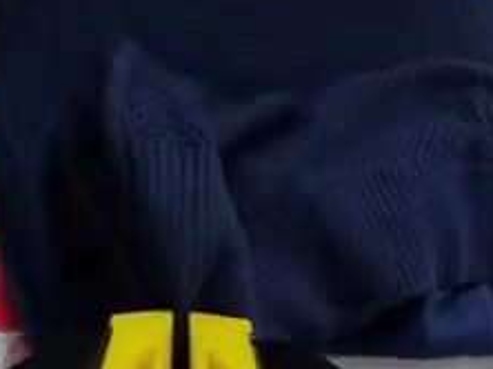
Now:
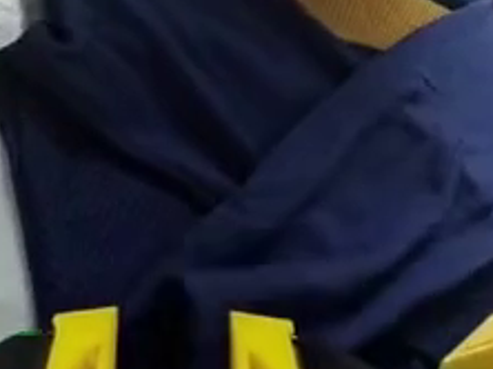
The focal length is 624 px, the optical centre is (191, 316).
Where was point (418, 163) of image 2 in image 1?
[467, 88]
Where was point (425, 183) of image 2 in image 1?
[474, 110]
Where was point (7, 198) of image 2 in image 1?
out of view
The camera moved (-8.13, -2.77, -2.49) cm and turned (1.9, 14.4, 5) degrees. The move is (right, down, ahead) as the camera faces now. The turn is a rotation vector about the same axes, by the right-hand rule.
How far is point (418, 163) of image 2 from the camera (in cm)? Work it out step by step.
Same point in image 1: (467, 88)
Lens distortion: too large to triangulate
Estimated depth ≈ 36.1 cm
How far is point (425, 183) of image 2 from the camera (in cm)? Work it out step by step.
Same point in image 1: (474, 110)
Lens distortion: too large to triangulate
Estimated depth ≈ 36.2 cm
